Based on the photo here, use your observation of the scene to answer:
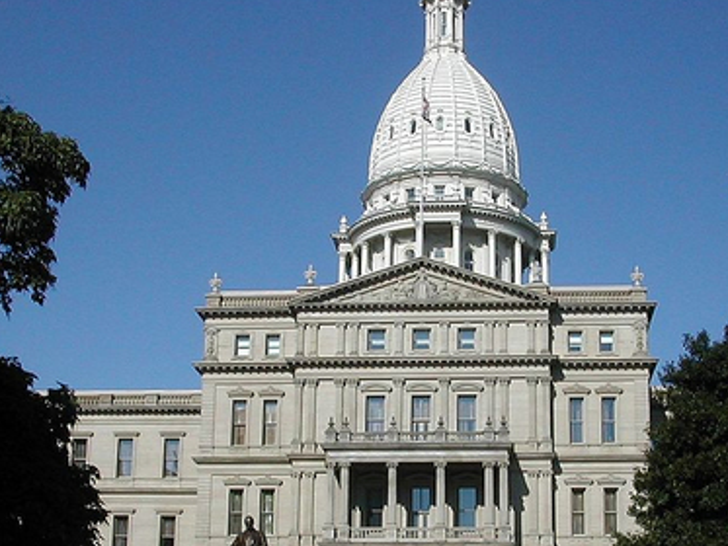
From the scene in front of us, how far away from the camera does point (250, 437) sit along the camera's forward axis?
77283mm

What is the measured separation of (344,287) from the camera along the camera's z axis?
76603mm

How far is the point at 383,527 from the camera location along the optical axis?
234 feet

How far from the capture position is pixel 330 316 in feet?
252

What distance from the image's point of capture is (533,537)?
239 feet

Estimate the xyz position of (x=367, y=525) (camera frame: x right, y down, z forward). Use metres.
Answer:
(0.21, 13.45, 74.54)

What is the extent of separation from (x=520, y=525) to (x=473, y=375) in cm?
828

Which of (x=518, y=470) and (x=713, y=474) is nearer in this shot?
(x=713, y=474)

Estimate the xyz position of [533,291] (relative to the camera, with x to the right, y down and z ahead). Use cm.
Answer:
(920, 101, 7609)

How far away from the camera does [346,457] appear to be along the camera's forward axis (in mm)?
72231

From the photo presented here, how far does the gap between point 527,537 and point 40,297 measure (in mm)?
44047

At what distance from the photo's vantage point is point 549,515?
7301cm

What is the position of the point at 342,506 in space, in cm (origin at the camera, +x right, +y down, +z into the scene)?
(-110, 1198, 7198)

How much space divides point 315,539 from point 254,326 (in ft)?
41.3

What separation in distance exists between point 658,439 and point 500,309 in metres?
24.4

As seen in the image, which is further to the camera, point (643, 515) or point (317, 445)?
point (317, 445)

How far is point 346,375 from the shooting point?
75.5m

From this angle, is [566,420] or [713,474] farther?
[566,420]

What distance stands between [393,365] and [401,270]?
5.43 m

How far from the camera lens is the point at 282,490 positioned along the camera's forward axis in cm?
7630

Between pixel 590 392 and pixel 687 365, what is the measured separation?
2275 cm
